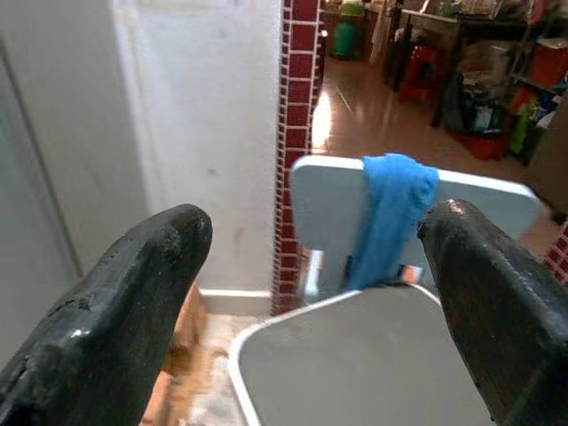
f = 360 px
For the spot at pixel column 198, row 161 and the spot at pixel column 436, row 210, whose distance to the camera is larger?

the spot at pixel column 198, row 161

depth from camera for the spot at pixel column 123, row 44
Use cm.

about 70.0 cm

depth from camera for the spot at pixel column 352, row 319
Use cm.

about 52.3 cm

Give the depth of the spot at pixel column 306, row 131 relative to the camera. Use cm.

about 75.9 cm

